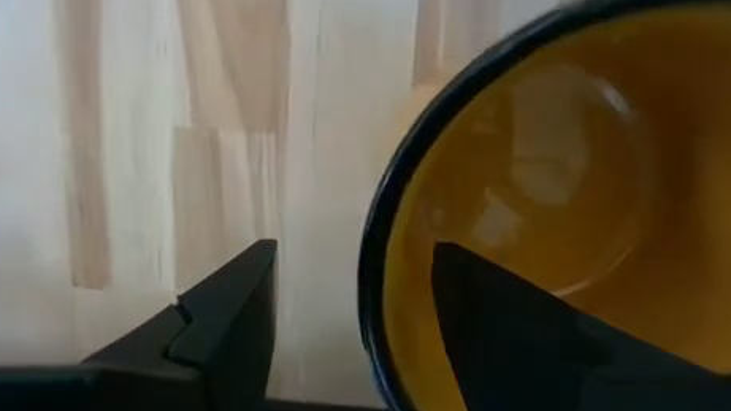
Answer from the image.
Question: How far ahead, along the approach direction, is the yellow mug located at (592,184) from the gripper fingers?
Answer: Approx. 7.2 centimetres.

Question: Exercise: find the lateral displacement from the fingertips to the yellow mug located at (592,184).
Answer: Close to 8.9 centimetres right.

